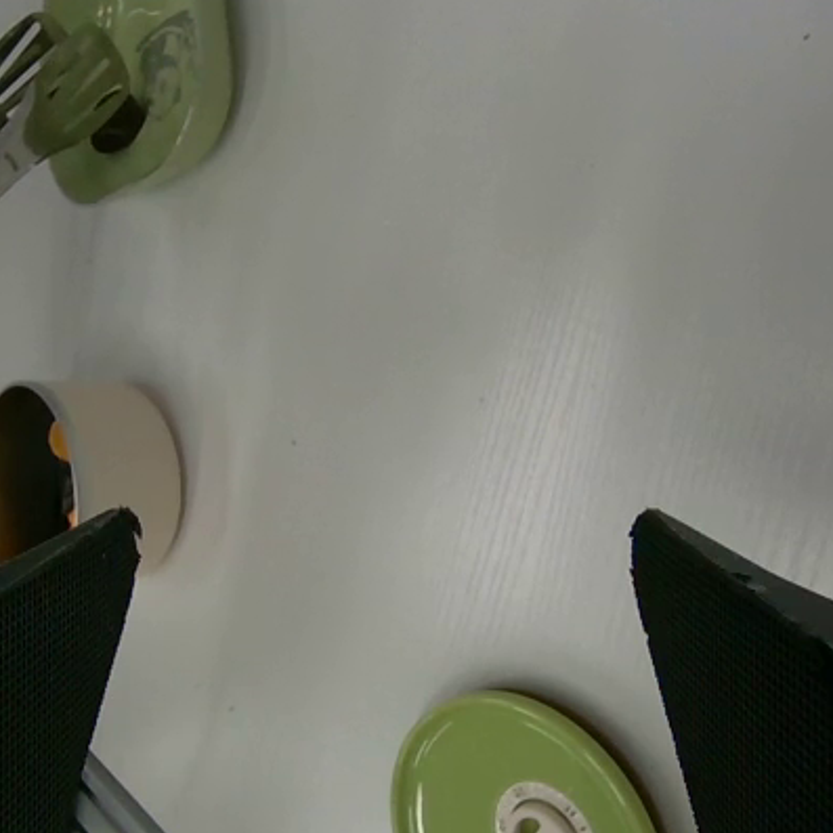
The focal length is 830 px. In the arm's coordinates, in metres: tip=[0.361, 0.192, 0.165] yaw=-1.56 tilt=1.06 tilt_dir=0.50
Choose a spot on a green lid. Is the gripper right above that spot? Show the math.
Green lid: at (513, 808)
Spot straight below the gripper: (686, 478)
Error right in the picture ≈ -0.063 m
Error up in the picture ≈ -0.126 m
Picture right, in the arm's axes = (cos(yaw), sin(yaw)) = (cos(-1.56), sin(-1.56)) = (0.011, -1.000)
Picture up, in the arm's axes = (-sin(yaw), cos(yaw)) = (1.000, 0.011)
Move = error right * picture right + error up * picture up = -0.063 * (0.011, -1.000) + (-0.126) * (1.000, 0.011) = (-0.127, 0.062) m
New position = tip + move = (0.361, 0.192) + (-0.127, 0.062) = (0.234, 0.254) m
Distance to move = sqrt((-0.127)^2 + 0.062^2) = 0.141 m
Lined up (within 0.02 m)? 0.141 >= 0.02, so no
